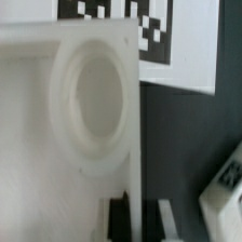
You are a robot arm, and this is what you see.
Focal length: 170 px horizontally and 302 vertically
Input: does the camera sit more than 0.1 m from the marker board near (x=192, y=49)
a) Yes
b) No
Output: a) Yes
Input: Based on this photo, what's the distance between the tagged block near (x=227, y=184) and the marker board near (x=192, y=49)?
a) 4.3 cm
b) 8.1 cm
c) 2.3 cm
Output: b) 8.1 cm
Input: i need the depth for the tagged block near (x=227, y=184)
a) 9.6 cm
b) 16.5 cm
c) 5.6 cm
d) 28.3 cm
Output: b) 16.5 cm
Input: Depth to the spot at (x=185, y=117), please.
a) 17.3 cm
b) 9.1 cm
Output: a) 17.3 cm
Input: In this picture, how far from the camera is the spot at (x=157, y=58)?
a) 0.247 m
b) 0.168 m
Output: b) 0.168 m
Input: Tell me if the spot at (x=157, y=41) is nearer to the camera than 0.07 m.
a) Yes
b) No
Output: b) No
